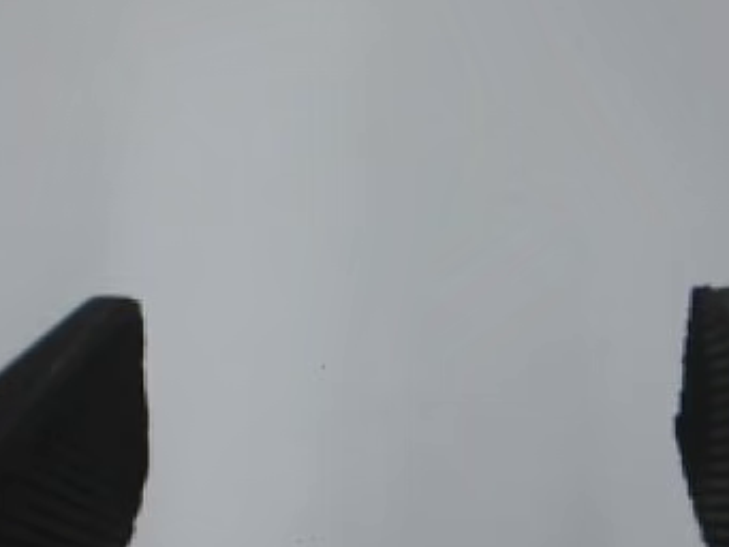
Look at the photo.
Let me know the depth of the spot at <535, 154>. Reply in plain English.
From the look of it, the spot at <535, 154> is 42 centimetres from the camera.

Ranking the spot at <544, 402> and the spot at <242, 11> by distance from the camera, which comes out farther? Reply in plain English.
Of the two, the spot at <544, 402> and the spot at <242, 11>, the farther is the spot at <242, 11>.

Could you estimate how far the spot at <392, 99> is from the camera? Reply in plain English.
From the lens, the spot at <392, 99> is about 43 centimetres away.

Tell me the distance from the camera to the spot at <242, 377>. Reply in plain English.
The spot at <242, 377> has a depth from the camera of 37 centimetres.

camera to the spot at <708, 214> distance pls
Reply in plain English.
Seen from the camera, the spot at <708, 214> lies at a depth of 41 centimetres.

